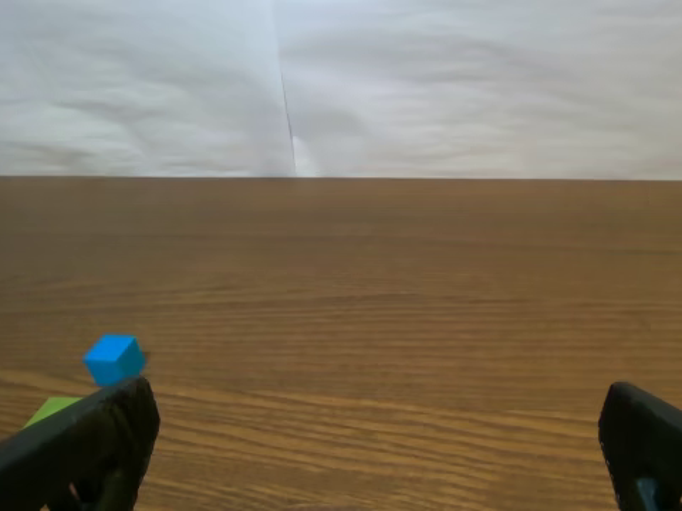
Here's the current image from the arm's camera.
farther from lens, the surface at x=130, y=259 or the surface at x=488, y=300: the surface at x=130, y=259
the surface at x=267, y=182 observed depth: 66 cm
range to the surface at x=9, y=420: 34 cm
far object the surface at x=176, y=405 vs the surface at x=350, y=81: the surface at x=350, y=81
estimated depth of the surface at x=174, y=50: 61 cm
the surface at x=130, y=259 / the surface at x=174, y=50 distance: 28 cm
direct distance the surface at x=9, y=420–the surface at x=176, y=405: 12 cm
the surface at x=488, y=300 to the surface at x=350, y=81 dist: 33 cm
